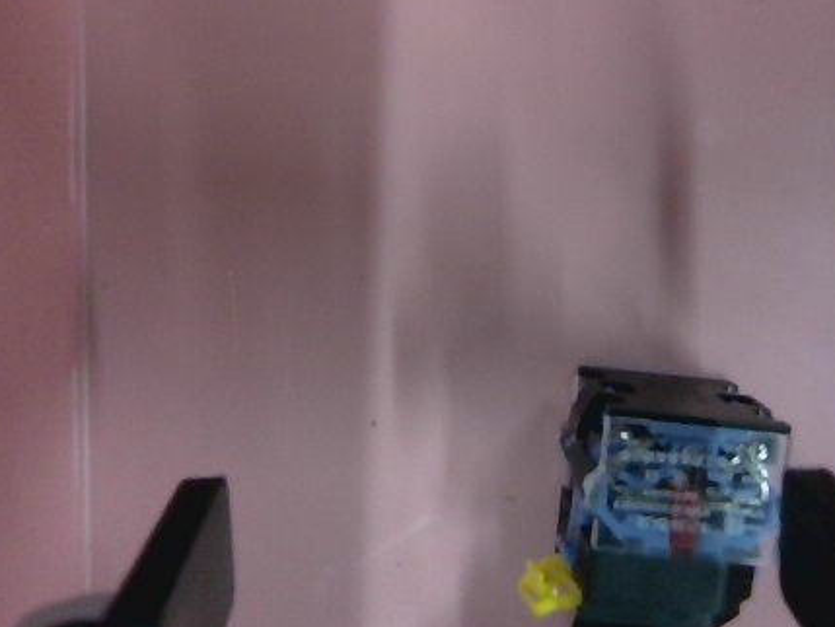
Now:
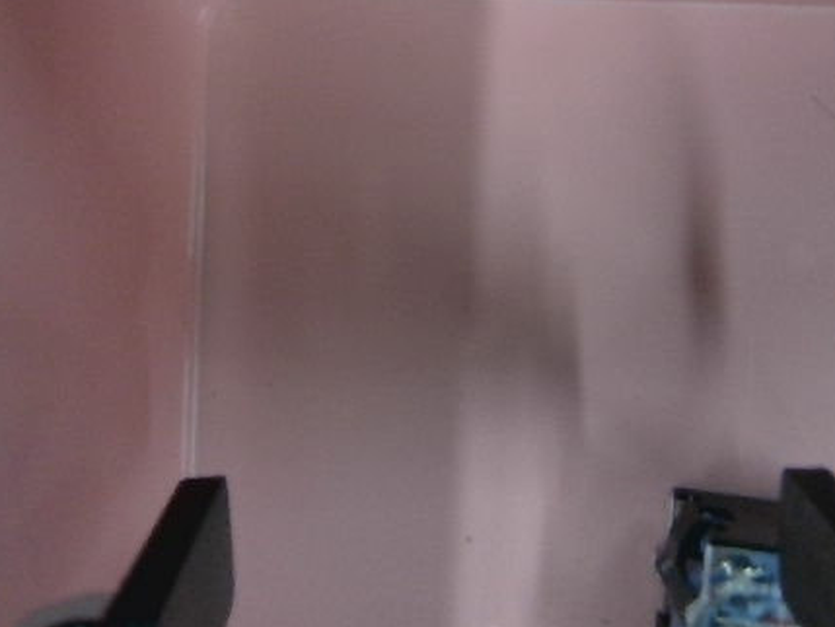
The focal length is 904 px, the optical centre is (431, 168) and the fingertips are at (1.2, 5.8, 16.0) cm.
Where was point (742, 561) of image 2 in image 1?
[640, 430]
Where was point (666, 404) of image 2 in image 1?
[572, 284]
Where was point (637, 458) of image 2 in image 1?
[542, 338]
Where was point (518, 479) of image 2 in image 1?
[423, 364]
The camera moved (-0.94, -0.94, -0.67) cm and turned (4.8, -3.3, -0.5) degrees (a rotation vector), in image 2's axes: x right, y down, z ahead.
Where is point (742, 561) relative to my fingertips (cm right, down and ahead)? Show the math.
Same point in image 1: (640, 430)
Lens distortion: small
With the camera's turn undone = (640, 430) rotated by (-4.8, 3.3, 0.5) degrees = (700, 521)
Parallax in x = 700 − 742 = -42 px
Pixels from centre = 700 − 431 = 269 px
Depth = (focal length × move right − pixels from centre × move ahead) / parallax = (904 × (-0.94) − 269 × (-0.67)) / (-42) = (-849.76 − (-180.23)) / (-42) = -669.53 / (-42) = 15.9 cm
Right of the camera = (x − centre x) × depth / focal length = (742 − 431) × 15.9 / 904 = 5.5 cm
Down from the camera = (y − centre y) × depth / focal length = (561 − 168) × 15.9 / 904 = 6.9 cm
From the fingertips = (right, down, depth) − fingertips = (5.5, 6.9, 15.9) − (1.2, 5.8, 16.0) = (4.3, 1.1, -0.1) cm
Between the fingers? maybe
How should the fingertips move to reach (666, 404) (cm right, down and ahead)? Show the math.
Same point in image 1: (572, 284)
Lens distortion: small
With the camera's turn undone = (572, 284) rotated by (-4.8, 3.3, 0.5) degrees = (627, 365)
Parallax in x = 627 − 666 = -39 px
Pixels from centre = 627 − 431 = 196 px
Depth = (focal length × move right − pixels from centre × move ahead) / parallax = (904 × (-0.94) − 196 × (-0.67)) / (-39) = (-849.76 − (-131.32)) / (-39) = -718.44 / (-39) = 18.4 cm
Right of the camera = (x − centre x) × depth / focal length = (666 − 431) × 18.4 / 904 = 4.8 cm
Down from the camera = (y − centre y) × depth / focal length = (404 − 168) × 18.4 / 904 = 4.8 cm
From the fingertips = (right, down, depth) − fingertips = (4.8, 4.8, 18.4) − (1.2, 5.8, 16.0) = (3.6, -1.0, 2.4) cm
Between the fingers? no
